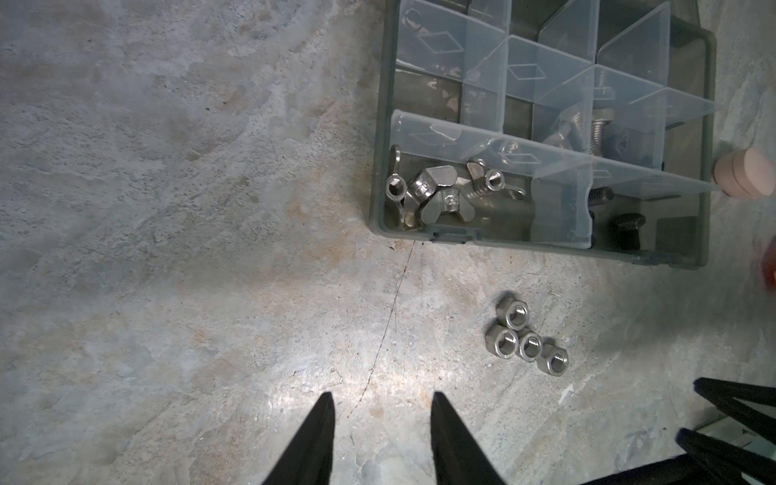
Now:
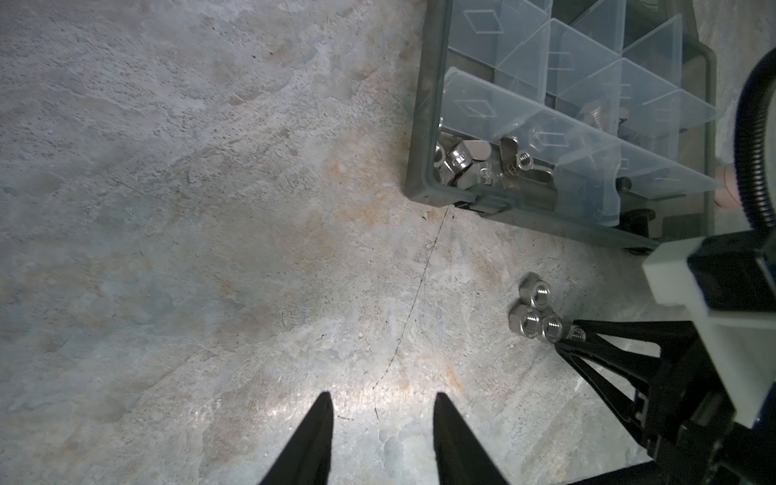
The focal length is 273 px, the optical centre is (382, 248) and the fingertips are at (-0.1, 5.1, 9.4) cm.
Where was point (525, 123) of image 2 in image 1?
[492, 144]
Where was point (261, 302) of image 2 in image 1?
[233, 347]
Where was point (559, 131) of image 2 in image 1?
[525, 152]
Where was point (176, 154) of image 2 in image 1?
[141, 216]
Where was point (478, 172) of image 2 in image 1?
[443, 200]
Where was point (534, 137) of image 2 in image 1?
[505, 154]
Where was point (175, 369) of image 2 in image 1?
[159, 414]
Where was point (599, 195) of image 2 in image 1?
[572, 214]
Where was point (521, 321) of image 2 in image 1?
[497, 343]
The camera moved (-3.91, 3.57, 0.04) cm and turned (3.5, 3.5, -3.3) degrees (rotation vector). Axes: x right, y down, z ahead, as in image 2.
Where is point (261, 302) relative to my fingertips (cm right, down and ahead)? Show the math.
Same point in image 1: (233, 347)
Lens distortion: small
Without the rotation = (233, 347) rotated by (-3.5, -3.5, 3.3) degrees = (200, 361)
Disparity in x = 200 - 261 = -61 px
Pixels from centre = 200 - 382 = -182 px
Depth = (focal length * move right - pixels from centre * move ahead) / disparity = (273 * (-3.91) - (-182) * 0.04) / (-61) = (-1067.43 - (-7.28)) / (-61) = -1060.15 / (-61) = 17.4 cm
Right of the camera: about -7.7 cm
Down from the camera: about 3.2 cm
Offset = (right, down, depth) - fingertips = (-7.7, 3.2, 17.4) - (-0.1, 5.1, 9.4) = (-7.6, -1.9, 8.0) cm
Between the fingers? no
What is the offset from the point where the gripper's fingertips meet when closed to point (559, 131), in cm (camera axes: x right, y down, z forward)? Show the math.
Same point in image 1: (525, 152)
Lens distortion: small
Without the rotation = (525, 152) rotated by (-3.5, -3.5, 3.3) degrees = (507, 180)
Disparity in x = 507 - 559 = -52 px
Pixels from centre = 507 - 382 = 125 px
Depth = (focal length * move right - pixels from centre * move ahead) / disparity = (273 * (-3.91) - 125 * 0.04) / (-52) = (-1067.43 - 5) / (-52) = -1072.43 / (-52) = 20.6 cm
Right of the camera: about 13.4 cm
Down from the camera: about -8.3 cm
Offset = (right, down, depth) - fingertips = (13.4, -8.3, 20.6) - (-0.1, 5.1, 9.4) = (13.5, -13.4, 11.2) cm
Between the fingers? no
